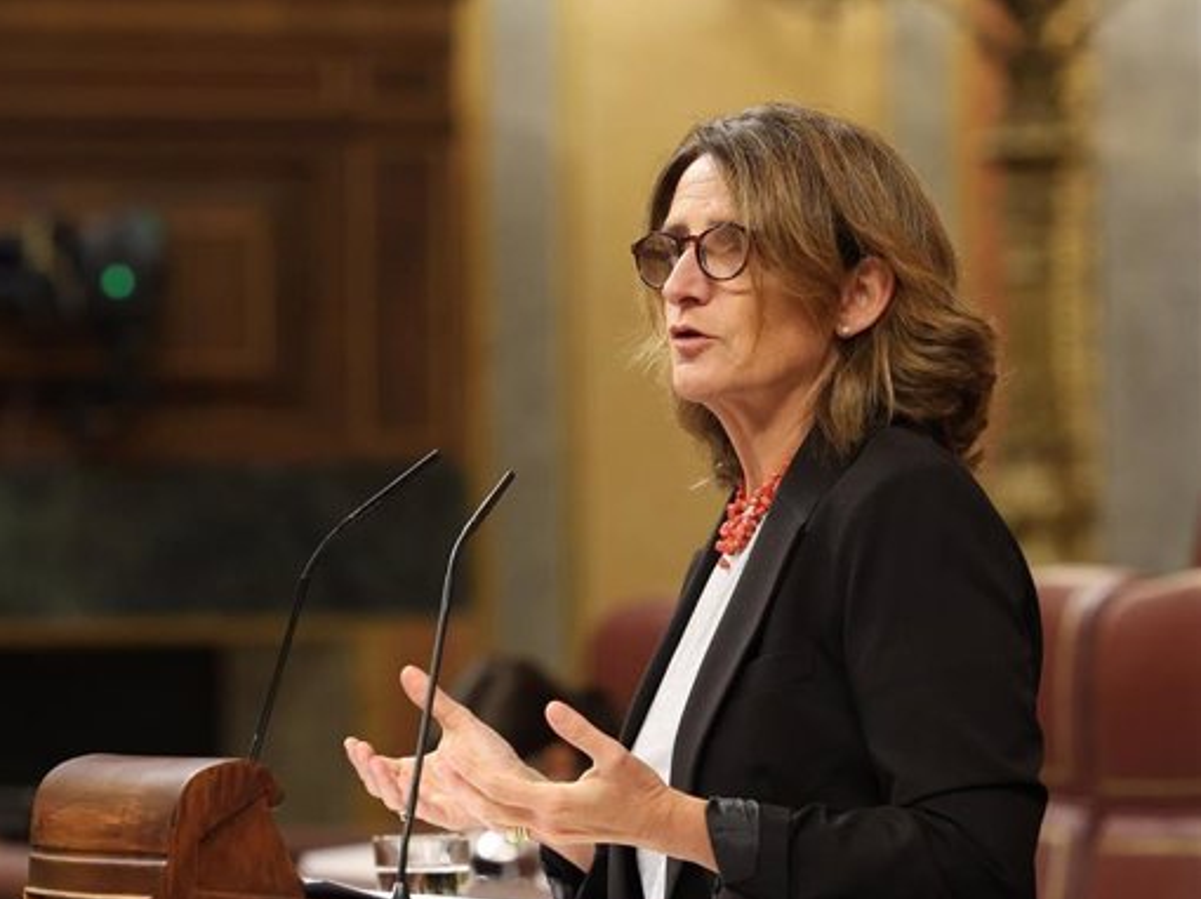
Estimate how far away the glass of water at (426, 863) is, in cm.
499.6
